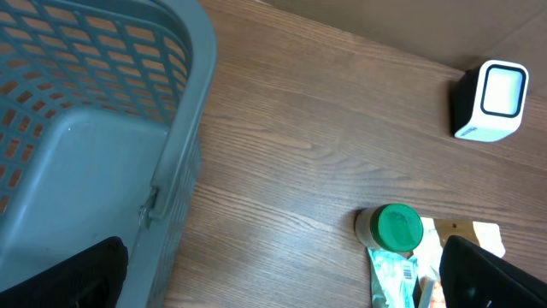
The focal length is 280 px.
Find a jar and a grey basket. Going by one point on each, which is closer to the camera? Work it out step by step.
Jar: pixel (388, 223), depth ≈ 37.6 cm
Grey basket: pixel (108, 61), depth ≈ 28.9 cm
Comparison: 28.9 < 37.6
Closer: grey basket
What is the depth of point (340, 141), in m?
0.492
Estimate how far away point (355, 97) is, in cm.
51.9
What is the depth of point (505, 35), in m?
0.468
